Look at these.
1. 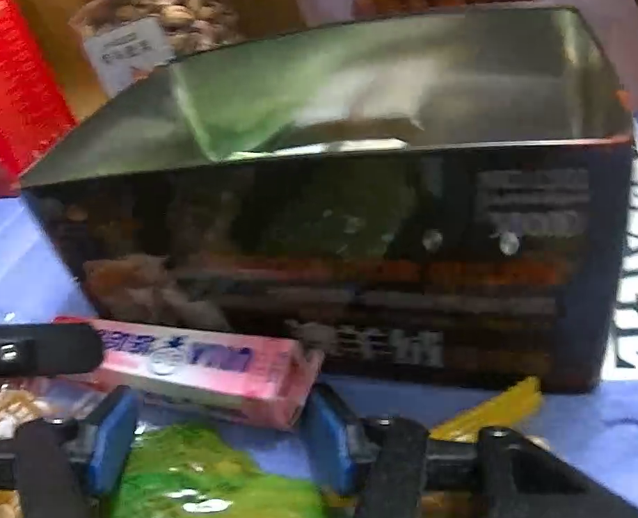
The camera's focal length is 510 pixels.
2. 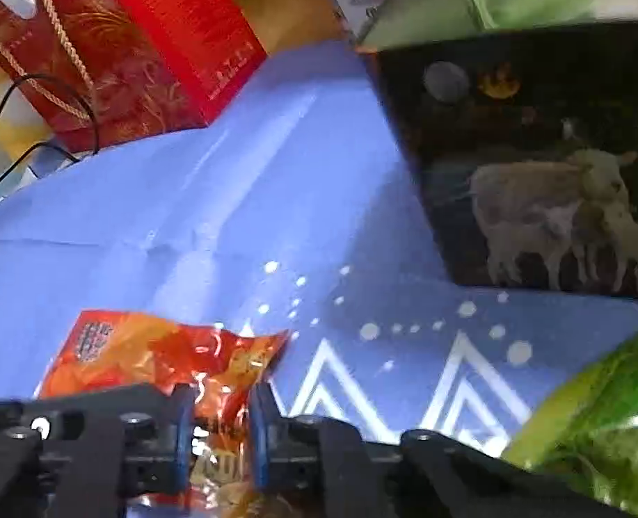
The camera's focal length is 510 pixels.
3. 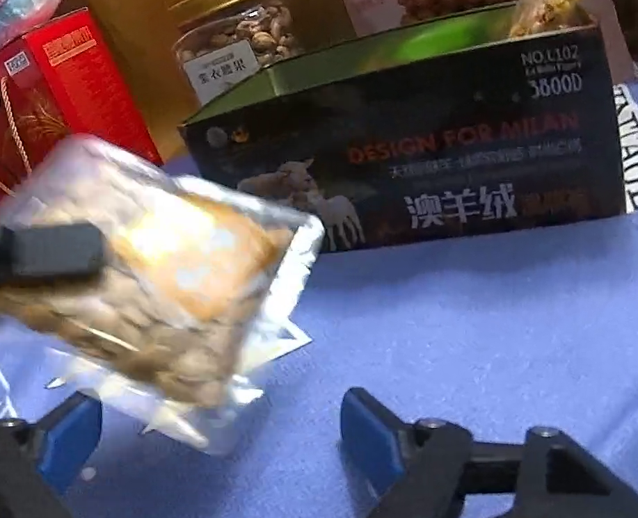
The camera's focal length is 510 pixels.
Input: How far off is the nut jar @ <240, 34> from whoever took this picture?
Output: approximately 377 mm
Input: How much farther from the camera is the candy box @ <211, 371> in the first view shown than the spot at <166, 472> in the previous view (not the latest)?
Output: 73 mm
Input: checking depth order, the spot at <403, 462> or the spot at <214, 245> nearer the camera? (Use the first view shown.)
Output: the spot at <403, 462>
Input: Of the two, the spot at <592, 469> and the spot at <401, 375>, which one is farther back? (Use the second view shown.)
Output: the spot at <401, 375>
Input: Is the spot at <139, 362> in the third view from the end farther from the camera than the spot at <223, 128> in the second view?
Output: no
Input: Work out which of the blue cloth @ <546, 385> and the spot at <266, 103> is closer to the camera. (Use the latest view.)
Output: the blue cloth @ <546, 385>
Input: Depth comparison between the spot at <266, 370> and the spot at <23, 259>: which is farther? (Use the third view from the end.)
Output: the spot at <23, 259>
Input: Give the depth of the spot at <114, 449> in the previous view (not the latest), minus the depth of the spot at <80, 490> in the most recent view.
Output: -91 mm
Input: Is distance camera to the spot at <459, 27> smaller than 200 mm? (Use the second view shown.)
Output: yes
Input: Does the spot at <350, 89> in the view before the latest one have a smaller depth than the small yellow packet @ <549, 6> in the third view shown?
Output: no
